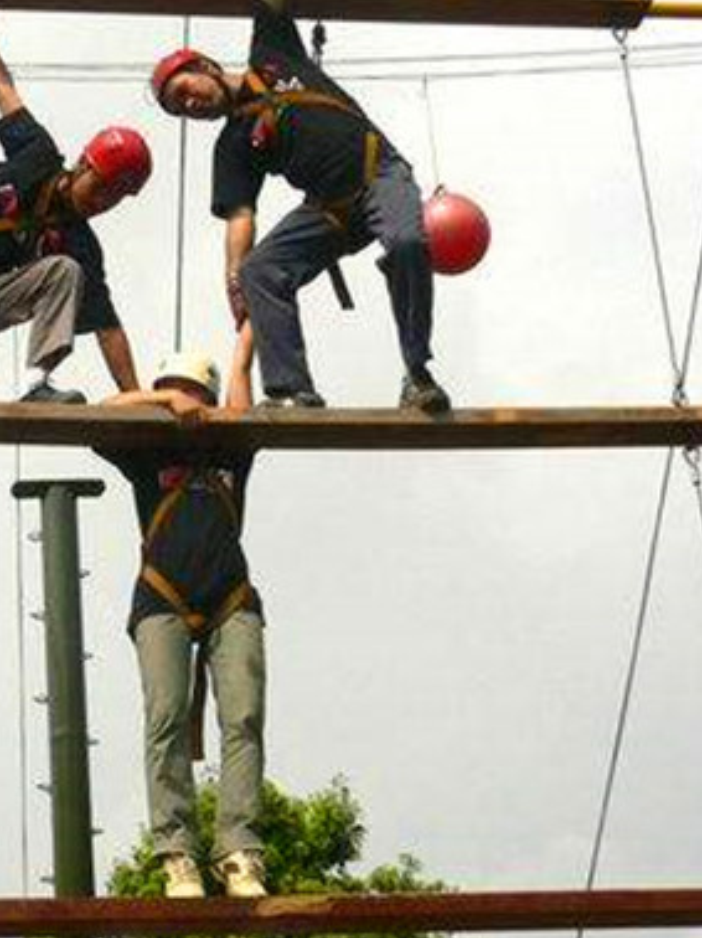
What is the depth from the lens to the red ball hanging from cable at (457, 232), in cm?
789.5
